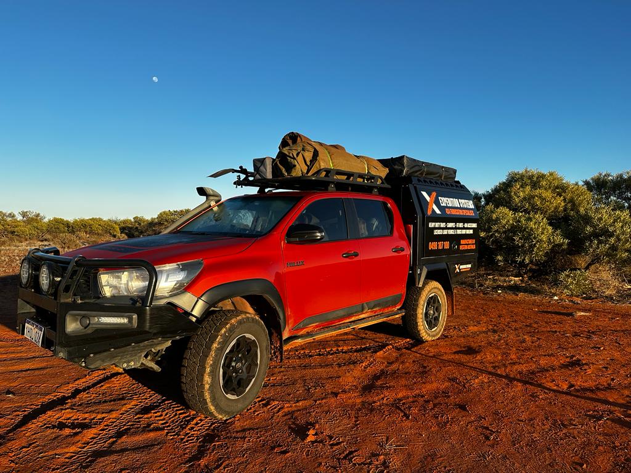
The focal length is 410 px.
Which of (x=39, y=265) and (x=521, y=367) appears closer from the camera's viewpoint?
(x=39, y=265)

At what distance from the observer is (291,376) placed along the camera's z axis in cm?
433

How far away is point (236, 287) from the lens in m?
3.37

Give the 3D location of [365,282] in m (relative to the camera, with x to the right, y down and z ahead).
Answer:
(0.57, 0.53, 4.73)

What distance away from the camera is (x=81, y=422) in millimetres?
3203

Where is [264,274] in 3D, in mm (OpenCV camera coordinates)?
(-444, 331, 3600)

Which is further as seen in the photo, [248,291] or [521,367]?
[521,367]

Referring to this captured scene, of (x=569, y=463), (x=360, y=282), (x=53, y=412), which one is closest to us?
(x=569, y=463)

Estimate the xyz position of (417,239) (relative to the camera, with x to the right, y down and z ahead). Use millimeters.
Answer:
(1374, 37, 5559)

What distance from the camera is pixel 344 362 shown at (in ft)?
15.7

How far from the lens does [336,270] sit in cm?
431

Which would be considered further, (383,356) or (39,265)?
(383,356)

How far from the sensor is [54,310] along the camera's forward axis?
3.03 meters

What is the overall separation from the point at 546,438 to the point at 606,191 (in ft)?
50.6

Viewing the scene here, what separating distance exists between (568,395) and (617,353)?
191 centimetres

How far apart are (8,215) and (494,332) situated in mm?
26513

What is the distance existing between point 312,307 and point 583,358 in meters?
3.47

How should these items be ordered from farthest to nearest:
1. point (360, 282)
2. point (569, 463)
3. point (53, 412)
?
1. point (360, 282)
2. point (53, 412)
3. point (569, 463)

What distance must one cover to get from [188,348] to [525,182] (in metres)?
13.4

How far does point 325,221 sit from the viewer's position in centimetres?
455

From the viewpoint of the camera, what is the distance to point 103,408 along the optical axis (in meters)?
3.46

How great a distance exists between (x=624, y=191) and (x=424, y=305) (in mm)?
13525

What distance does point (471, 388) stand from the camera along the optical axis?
405cm
